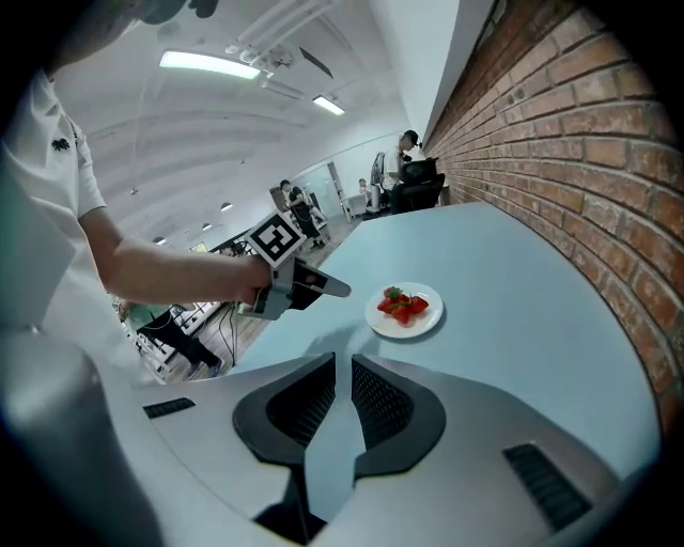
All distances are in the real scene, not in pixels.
Operator: How long would a straight line from point <249, 161> to point <270, 159> be?
Robot: 2.3 feet
Operator: How long would a straight line from point <231, 188> to point <302, 133> be?
Robot: 9.1 feet
Operator: How long would a straight line from point <477, 318> to point <397, 294> be?
Robot: 0.5 feet
Operator: Along the viewing direction, how far away is point <440, 247>?
Robot: 1.5 feet
Operator: Find the depth of point <249, 161>.
Robot: 13.4 feet
